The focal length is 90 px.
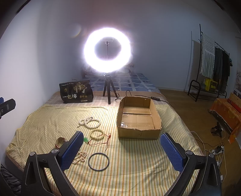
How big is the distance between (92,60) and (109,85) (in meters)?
0.195

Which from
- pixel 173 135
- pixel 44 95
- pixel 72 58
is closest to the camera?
pixel 173 135

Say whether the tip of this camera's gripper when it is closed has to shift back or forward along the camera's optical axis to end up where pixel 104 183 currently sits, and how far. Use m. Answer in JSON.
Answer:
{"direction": "forward", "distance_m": 0.059}

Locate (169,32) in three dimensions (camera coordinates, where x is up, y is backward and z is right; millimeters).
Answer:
(1493, -1257, 991)

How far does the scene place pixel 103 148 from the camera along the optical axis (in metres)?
0.303

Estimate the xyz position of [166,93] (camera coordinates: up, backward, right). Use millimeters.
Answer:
(239, -1738, 933)

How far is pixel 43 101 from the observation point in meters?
0.558

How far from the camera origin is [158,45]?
1.448 metres

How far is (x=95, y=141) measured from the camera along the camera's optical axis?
33.0 centimetres

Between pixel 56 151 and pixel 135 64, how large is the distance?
1854 millimetres

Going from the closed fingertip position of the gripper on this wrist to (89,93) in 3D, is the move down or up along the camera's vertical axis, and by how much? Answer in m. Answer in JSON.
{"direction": "up", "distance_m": 0.110}

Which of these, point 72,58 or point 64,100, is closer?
point 64,100

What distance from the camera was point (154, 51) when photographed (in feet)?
4.982

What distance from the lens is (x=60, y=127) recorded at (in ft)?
1.210

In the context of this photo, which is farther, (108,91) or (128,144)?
(108,91)

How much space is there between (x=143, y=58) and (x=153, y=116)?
1.552 metres

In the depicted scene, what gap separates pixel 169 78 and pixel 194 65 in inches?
31.59

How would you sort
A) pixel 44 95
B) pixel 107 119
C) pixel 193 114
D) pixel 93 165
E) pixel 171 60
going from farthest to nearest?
1. pixel 171 60
2. pixel 193 114
3. pixel 44 95
4. pixel 107 119
5. pixel 93 165

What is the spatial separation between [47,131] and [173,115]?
68.1 centimetres

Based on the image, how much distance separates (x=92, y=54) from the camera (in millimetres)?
478

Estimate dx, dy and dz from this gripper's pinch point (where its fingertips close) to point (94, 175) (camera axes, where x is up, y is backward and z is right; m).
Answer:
(-0.175, -0.078, -0.081)

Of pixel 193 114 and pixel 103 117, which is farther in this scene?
pixel 193 114

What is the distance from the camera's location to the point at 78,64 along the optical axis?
112.2 cm

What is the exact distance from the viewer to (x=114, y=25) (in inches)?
50.27

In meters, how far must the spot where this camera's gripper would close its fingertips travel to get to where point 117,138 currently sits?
0.236

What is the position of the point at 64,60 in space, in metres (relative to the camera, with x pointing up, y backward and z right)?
(0.485, -0.786, -0.616)

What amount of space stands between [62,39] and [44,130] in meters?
0.891
